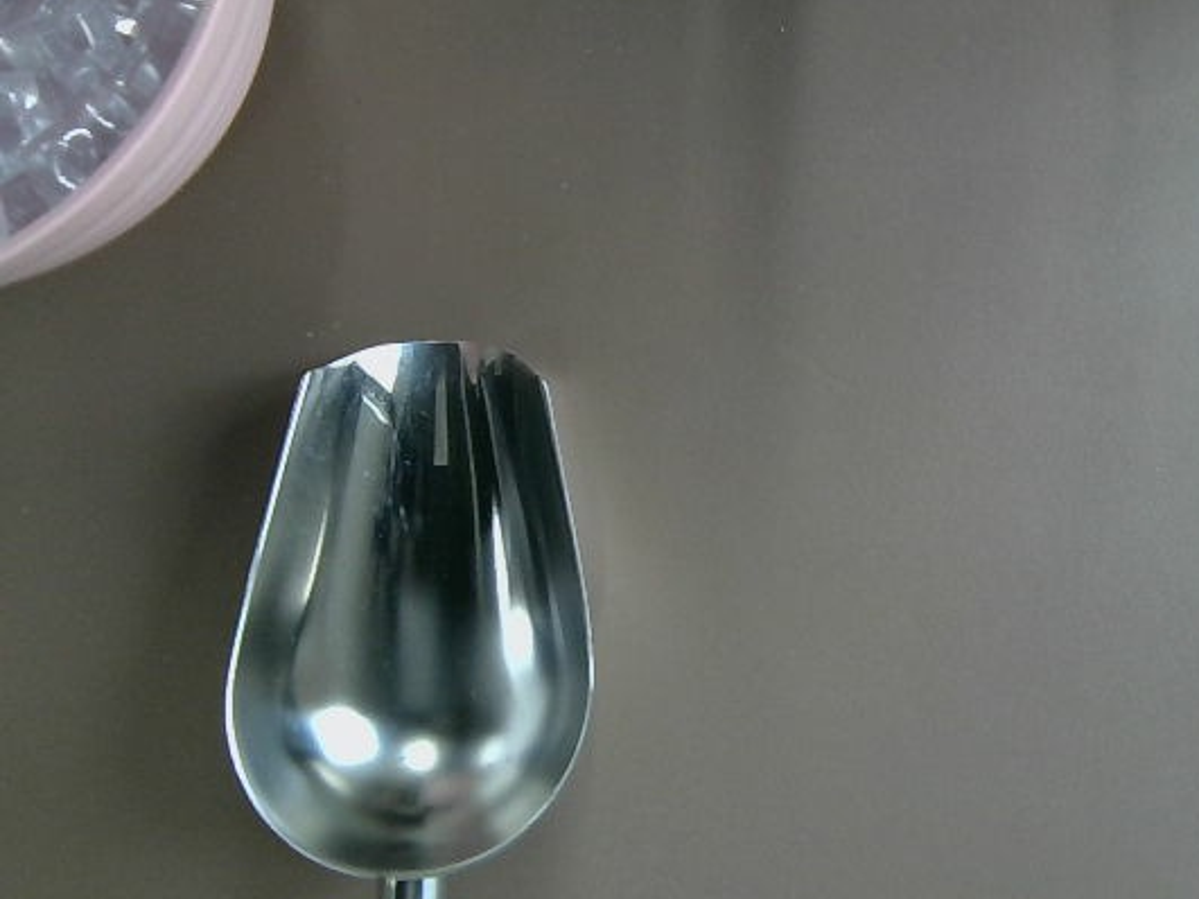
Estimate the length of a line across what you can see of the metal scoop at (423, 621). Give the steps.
Actual size ~ 14.3 cm
Edge pixels: (367, 875), (482, 357)
Size in the image = sqrt((482 - 367)**2 + (875 - 357)**2) = 531 px
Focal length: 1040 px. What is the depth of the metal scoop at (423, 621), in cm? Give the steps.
Depth = focal length * actual size / size in the image = 1040 * 14.3 / 531 = 28.0 cm
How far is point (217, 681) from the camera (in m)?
0.31
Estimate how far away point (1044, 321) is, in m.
0.33
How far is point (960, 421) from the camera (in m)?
0.32
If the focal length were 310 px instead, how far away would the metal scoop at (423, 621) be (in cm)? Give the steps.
Depth = focal length * actual size / size in the image = 310 * 14.3 / 531 = 8.3 cm
